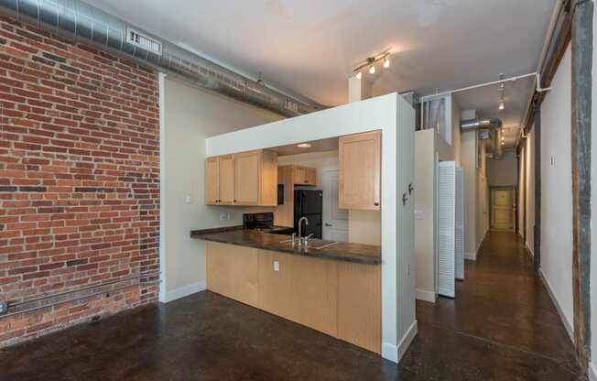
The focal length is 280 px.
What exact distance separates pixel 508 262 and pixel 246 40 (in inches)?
268

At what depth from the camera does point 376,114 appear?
8.51ft

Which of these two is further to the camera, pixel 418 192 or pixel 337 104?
pixel 337 104

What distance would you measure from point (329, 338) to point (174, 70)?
134 inches

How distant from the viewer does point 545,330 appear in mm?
3004

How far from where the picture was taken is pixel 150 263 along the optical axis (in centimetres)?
368

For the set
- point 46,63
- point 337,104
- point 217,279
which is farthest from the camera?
point 337,104

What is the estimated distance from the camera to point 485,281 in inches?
186

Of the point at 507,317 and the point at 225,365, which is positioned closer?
the point at 225,365

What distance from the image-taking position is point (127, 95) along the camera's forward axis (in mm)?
3465

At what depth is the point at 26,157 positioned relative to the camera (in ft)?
8.95

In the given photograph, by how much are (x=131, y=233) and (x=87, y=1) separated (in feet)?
8.26

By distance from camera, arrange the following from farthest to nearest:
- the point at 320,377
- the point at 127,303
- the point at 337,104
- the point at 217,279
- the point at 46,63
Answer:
the point at 337,104 → the point at 217,279 → the point at 127,303 → the point at 46,63 → the point at 320,377

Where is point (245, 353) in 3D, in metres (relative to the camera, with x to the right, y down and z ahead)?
(-0.49, 1.53, 2.58)

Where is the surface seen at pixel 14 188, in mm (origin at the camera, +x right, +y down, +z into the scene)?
(-2742, -22, 2660)

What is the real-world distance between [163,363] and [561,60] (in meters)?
5.22

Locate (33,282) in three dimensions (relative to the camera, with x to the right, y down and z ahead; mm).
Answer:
(-2663, 925, 2771)

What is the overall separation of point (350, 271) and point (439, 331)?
4.12ft

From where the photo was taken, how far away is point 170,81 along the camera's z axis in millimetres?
3818

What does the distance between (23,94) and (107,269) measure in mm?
2017

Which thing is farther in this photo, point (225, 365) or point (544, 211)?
point (544, 211)

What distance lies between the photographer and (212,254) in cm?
419

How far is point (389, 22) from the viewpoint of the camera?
2.98 m
